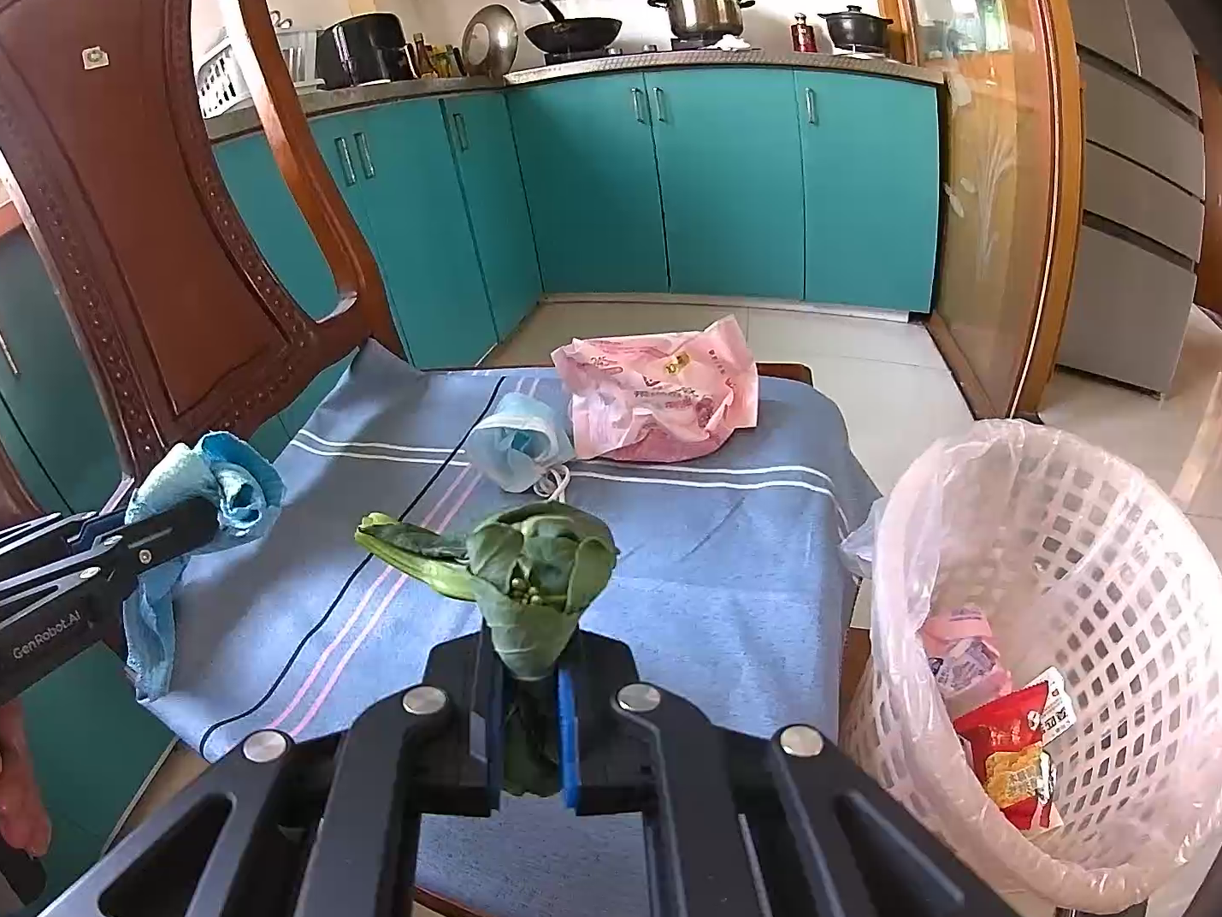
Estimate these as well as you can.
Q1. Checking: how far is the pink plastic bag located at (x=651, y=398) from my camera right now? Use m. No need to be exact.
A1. Measured from the camera, the pink plastic bag located at (x=651, y=398) is 0.32m away.

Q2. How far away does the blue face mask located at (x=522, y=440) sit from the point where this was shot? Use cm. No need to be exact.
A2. The blue face mask located at (x=522, y=440) lies at roughly 33cm from the camera.

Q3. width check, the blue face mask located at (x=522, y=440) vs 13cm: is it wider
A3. nope

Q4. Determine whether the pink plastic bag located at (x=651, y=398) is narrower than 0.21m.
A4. yep

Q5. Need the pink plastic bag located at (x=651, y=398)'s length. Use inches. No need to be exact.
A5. Judging from the image, the pink plastic bag located at (x=651, y=398) is about 5in long.

